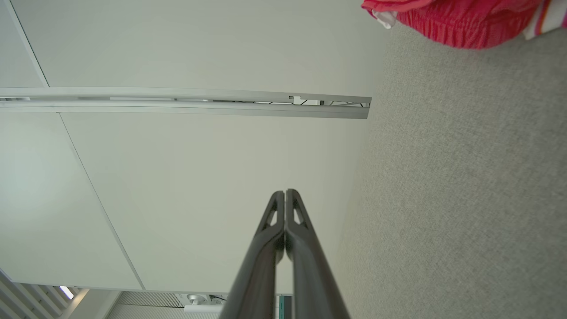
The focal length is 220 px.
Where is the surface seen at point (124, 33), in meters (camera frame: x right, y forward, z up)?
(-0.430, 0.579, 0.395)

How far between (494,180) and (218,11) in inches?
26.84

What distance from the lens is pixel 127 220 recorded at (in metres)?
0.911

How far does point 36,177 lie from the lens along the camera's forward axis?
31.51 inches

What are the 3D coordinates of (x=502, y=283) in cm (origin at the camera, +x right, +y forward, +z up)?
(14.4, 13.5, -6.9)

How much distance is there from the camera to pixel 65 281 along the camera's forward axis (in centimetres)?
113.6

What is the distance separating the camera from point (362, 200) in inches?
15.29

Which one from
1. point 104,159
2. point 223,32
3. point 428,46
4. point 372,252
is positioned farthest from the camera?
point 104,159

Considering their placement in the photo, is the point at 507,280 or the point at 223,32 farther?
the point at 223,32

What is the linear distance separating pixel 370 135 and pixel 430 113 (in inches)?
6.50

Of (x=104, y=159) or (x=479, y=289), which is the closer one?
(x=479, y=289)

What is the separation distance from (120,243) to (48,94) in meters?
0.651

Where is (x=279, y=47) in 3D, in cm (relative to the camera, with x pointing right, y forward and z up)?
(-0.8, 60.1, 36.4)

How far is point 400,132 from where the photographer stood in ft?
0.862

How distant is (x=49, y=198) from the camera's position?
85.1 centimetres

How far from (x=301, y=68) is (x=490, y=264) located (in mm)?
620

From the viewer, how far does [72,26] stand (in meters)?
0.569

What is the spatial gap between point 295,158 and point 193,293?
0.972 metres

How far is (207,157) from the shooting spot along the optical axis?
762mm

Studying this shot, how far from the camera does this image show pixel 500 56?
0.449 feet

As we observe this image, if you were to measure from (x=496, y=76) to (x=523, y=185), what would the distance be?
0.246ft

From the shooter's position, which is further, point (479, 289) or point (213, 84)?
point (213, 84)

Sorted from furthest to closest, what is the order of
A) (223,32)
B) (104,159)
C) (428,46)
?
(104,159) > (223,32) > (428,46)
